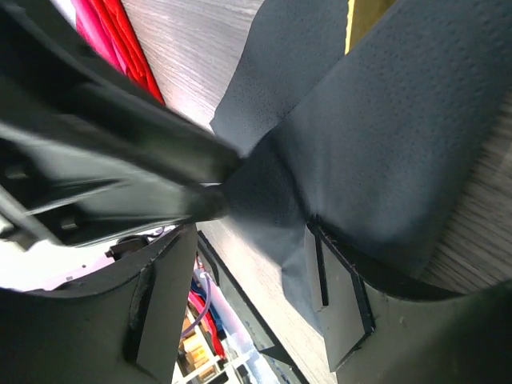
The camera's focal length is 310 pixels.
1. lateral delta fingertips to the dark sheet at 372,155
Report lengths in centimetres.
Should be 3.8 centimetres to the right.
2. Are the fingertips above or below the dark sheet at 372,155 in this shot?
In the shot, the fingertips are below the dark sheet at 372,155.
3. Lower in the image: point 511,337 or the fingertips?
In the image, point 511,337 appears lower than the fingertips.
